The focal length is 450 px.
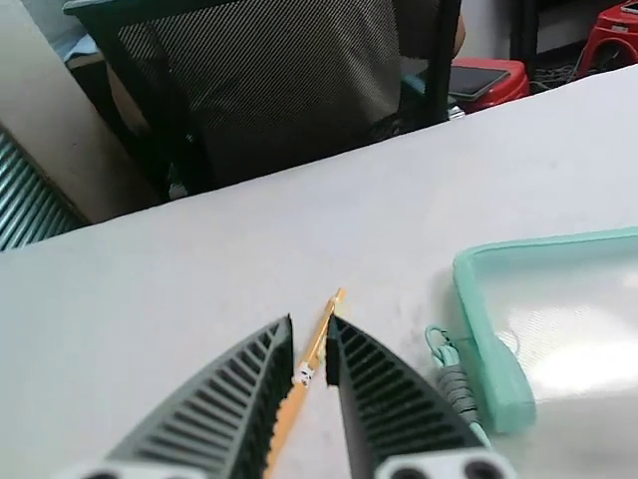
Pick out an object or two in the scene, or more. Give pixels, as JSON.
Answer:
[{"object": "thin yellow-orange pencil", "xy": [329, 306]}]

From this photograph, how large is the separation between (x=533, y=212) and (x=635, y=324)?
4.73 inches

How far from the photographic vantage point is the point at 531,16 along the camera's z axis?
2.091 m

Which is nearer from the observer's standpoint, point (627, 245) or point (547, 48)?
point (627, 245)

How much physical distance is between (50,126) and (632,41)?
1933 mm

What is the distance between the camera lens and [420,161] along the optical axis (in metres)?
0.411

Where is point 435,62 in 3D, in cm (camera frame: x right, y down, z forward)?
(16.2, -25.1, 63.2)

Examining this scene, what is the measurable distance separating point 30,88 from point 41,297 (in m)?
0.808

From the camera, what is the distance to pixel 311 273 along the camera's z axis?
334mm

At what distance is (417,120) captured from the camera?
70.0cm

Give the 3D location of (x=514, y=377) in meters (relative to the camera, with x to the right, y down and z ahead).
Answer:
(0.082, 0.057, 0.189)

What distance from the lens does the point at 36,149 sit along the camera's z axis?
0.947 metres

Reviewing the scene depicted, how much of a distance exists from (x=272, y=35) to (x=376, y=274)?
0.362 metres

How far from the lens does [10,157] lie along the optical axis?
867mm

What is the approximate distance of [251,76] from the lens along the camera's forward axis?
572 millimetres

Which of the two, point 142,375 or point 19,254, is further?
point 19,254

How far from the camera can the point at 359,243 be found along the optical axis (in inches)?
13.67

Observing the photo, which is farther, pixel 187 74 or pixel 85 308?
pixel 187 74
